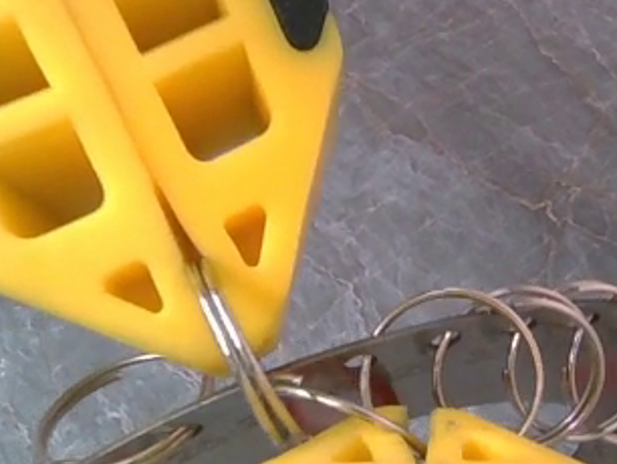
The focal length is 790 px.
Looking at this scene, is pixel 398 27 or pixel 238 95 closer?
pixel 238 95

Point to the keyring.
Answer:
[581,354]

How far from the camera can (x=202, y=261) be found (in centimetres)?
8.9

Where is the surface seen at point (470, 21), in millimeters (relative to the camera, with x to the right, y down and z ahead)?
(87, -113, 410)

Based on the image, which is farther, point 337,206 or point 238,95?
point 337,206

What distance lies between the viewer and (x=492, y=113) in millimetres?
368

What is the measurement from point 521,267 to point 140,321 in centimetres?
25.1

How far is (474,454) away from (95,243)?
0.04 metres

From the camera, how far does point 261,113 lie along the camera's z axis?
0.09 metres

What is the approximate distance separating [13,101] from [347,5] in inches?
14.52

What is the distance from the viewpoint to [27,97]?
83 mm

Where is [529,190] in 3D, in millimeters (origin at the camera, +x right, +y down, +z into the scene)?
(97, -18, 337)

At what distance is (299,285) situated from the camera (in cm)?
33.3

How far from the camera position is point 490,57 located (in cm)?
39.2

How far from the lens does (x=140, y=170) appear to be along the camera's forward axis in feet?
0.28

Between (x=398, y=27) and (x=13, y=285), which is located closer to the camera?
(x=13, y=285)

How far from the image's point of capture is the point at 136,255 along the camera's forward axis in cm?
8.7

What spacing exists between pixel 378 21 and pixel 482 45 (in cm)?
6.2
